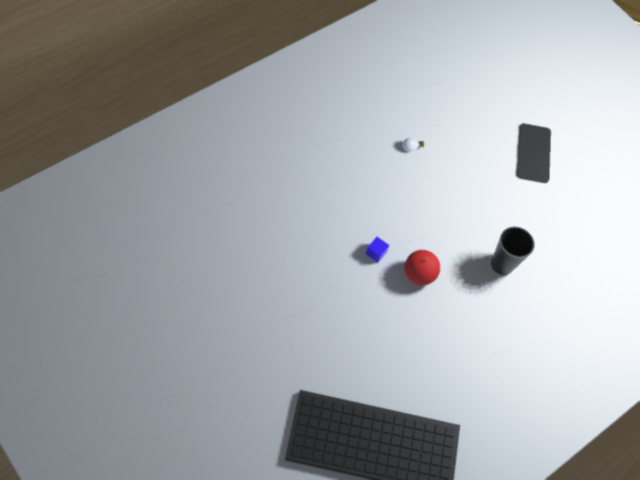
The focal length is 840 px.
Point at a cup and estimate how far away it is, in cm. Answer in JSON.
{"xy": [515, 246], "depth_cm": 168.0}
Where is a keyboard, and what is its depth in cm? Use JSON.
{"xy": [370, 440], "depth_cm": 150.0}
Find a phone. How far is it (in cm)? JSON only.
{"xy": [534, 153], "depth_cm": 183.3}
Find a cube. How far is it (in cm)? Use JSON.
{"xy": [377, 249], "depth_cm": 165.9}
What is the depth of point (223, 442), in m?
1.487
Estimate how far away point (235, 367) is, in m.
1.553
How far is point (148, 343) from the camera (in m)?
1.558
